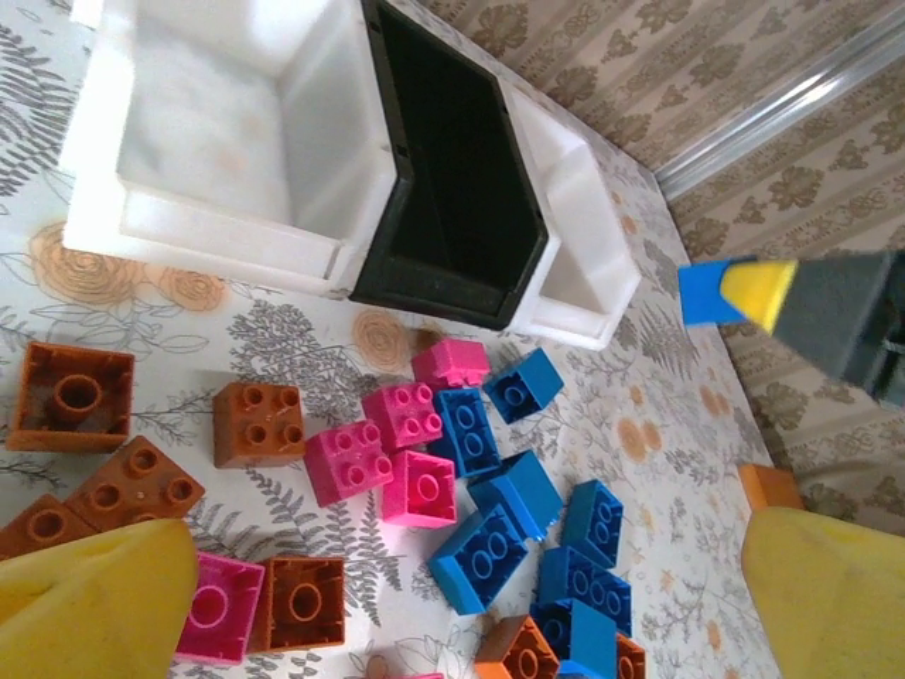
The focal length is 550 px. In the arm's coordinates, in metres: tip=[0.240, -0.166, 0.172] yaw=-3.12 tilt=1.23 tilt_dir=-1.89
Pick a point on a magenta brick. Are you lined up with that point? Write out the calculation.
Magenta brick: pixel (347, 463)
Where the gripper would land if lowered vertically: (155, 644)
Offset right in the picture ≈ 0.053 m
Offset up in the picture ≈ 0.075 m
Picture right, in the arm's axes = (cos(yaw), sin(yaw)) = (cos(-3.12), sin(-3.12)) = (-1.000, -0.022)
Picture up, in the arm's axes = (-sin(yaw), cos(yaw)) = (0.022, -1.000)
Move = offset right · picture right + offset up · picture up = 0.053 · (-1.000, -0.022) + 0.075 · (0.022, -1.000) = (-0.051, -0.076) m
Goal = tip + move = (0.240, -0.166) + (-0.051, -0.076) = (0.189, -0.242) m
Length of the move = √((-0.051)² + (-0.076)²) = 0.092 m
Lined up (within 0.02 m)? 0.092 ≥ 0.02, so no
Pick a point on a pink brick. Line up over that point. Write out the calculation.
Pink brick: pixel (419, 495)
Where the gripper would land if lowered vertically: (155, 644)
Offset right in the picture ≈ 0.093 m
Offset up in the picture ≈ 0.070 m
Picture right, in the arm's axes = (cos(yaw), sin(yaw)) = (cos(-3.12), sin(-3.12)) = (-1.000, -0.022)
Picture up, in the arm's axes = (-sin(yaw), cos(yaw)) = (0.022, -1.000)
Move = offset right · picture right + offset up · picture up = 0.093 · (-1.000, -0.022) + 0.070 · (0.022, -1.000) = (-0.091, -0.072) m
Goal = tip + move = (0.240, -0.166) + (-0.091, -0.072) = (0.149, -0.238) m
Length of the move = √((-0.091)² + (-0.072)²) = 0.116 m
Already lined up (within 0.02 m)? 0.116 ≥ 0.02, so no
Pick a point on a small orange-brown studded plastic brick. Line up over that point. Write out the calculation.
Small orange-brown studded plastic brick: pixel (259, 432)
Where the gripper would land if lowered vertically: (155, 644)
Offset right in the picture ≈ 0.010 m
Offset up in the picture ≈ 0.076 m
Picture right, in the arm's axes = (cos(yaw), sin(yaw)) = (cos(-3.12), sin(-3.12)) = (-1.000, -0.022)
Picture up, in the arm's axes = (-sin(yaw), cos(yaw)) = (0.022, -1.000)
Move = offset right · picture right + offset up · picture up = 0.010 · (-1.000, -0.022) + 0.076 · (0.022, -1.000) = (-0.008, -0.076) m
Goal = tip + move = (0.240, -0.166) + (-0.008, -0.076) = (0.232, -0.242) m
Length of the move = √((-0.008)² + (-0.076)²) = 0.076 m
Already lined up (within 0.02 m)? 0.076 ≥ 0.02, so no
